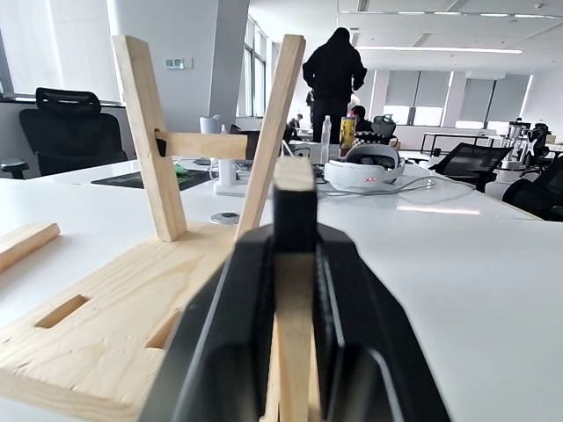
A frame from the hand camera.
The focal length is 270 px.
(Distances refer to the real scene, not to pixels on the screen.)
What's the distance between the spot at pixel 159,342 and the spot at pixel 278,316? about 5.2 in
Camera-to-spot at pixel 136,105 range? about 10.6 in
how far the spot at pixel 29,358 from the spot at pixel 136,105 about 9.0 in
If I'm looking through this camera, how far away is the spot at pixel 159,342? about 7.0 in
What is the distance between the spot at pixel 49,232 and the spot at pixel 99,284, measured point to point? about 6.8 in
depth of the spot at pixel 278,316 about 3.5 in
What's the z-distance of the spot at pixel 49,232 from the camera? about 13.0 in
Tell me which of the spot at pixel 29,358 and the spot at pixel 99,284 sits nearer to the lens. the spot at pixel 29,358
